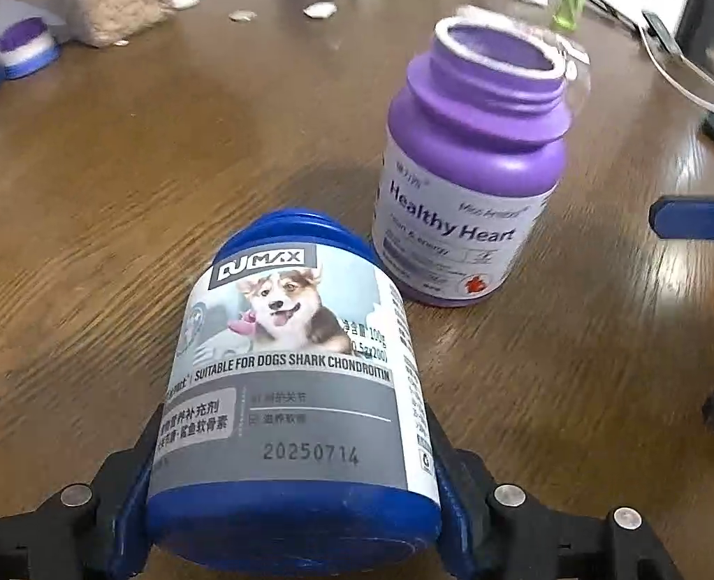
Operator: What's the depth of the point at (106, 243) in this frame? Roughly is fine.
Robot: Its depth is about 7 inches.
Operator: What's the depth of the point at (89, 151) in this frame? Roughly is fine.
Robot: Its depth is about 9 inches.
Operator: What's the depth of the point at (506, 424) in this frame? Roughly is fine.
Robot: Its depth is about 6 inches.
Operator: What's the depth of the point at (112, 233) in this frame? Roughly is fine.
Robot: Its depth is about 7 inches.
Operator: What's the depth of the point at (42, 433) in this frame? Roughly is fine.
Robot: Its depth is about 5 inches.
